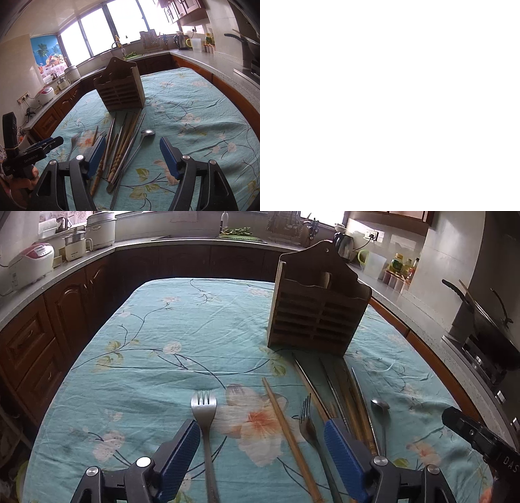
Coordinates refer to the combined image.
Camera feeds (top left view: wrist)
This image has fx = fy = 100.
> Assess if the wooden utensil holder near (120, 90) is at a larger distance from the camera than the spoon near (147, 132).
yep
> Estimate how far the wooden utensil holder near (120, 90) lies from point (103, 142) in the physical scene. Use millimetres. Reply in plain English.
From point (103, 142) to the wooden utensil holder near (120, 90) it is 206 mm.
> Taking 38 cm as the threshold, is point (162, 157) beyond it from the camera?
nope
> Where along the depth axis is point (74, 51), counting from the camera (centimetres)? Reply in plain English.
The distance from the camera to point (74, 51) is 159.2 cm.
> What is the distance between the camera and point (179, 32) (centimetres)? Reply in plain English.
The camera is separated from point (179, 32) by 115.2 cm.
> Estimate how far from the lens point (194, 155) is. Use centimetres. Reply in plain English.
From the lens, point (194, 155) is about 14.0 cm away.
